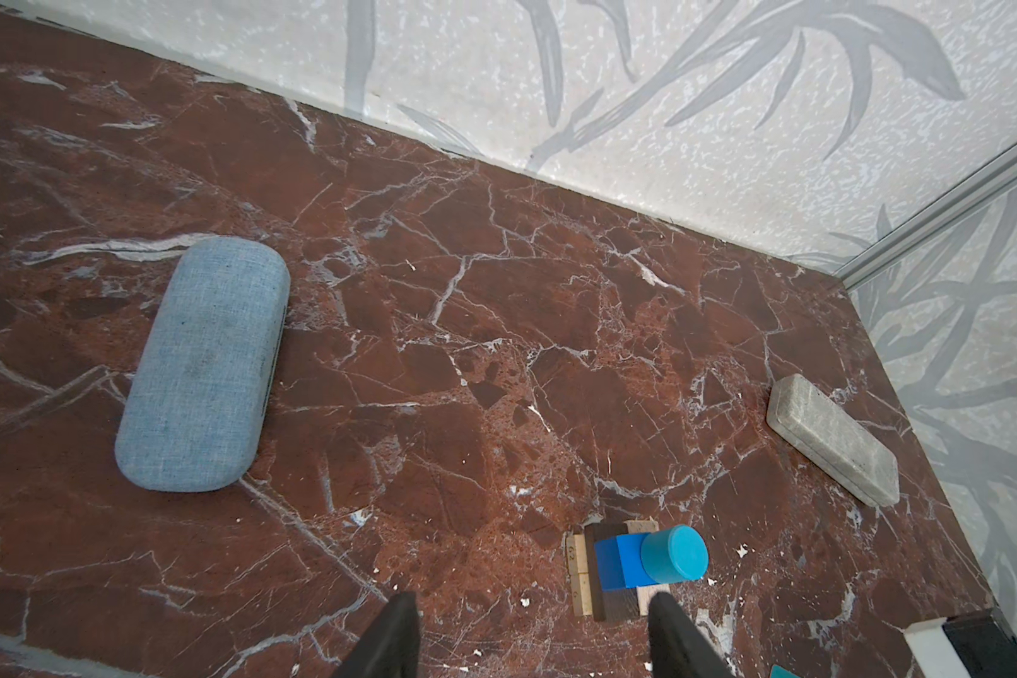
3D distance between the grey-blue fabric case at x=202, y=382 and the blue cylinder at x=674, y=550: 28.6 centimeters.
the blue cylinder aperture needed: 4.0 centimeters.
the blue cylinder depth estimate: 25.5 centimeters.
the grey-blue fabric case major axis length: 15.6 centimeters.
